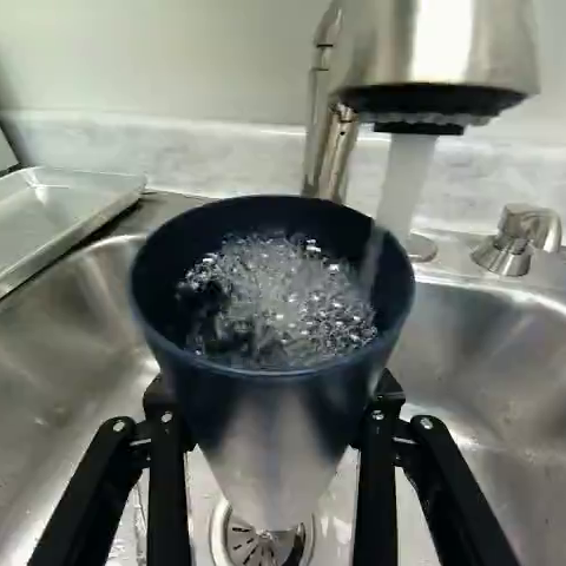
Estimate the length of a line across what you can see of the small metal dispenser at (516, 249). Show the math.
Physical size ≈ 7.5 cm
Edges: (498, 275), (546, 208)
Size in the image = √((546 - 498)² + (275 - 208)²) = 82 px
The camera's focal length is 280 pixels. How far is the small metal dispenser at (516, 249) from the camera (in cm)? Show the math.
Depth = focal length × physical size / size in the image = 280 × 7.5 / 82 = 25.6 cm
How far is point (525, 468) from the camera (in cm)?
28.8
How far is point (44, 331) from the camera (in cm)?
30.4
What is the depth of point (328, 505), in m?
0.317
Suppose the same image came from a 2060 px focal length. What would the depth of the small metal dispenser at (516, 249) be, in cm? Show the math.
Depth = focal length × physical size / size in the image = 2060 × 7.5 / 82 = 188.4 cm
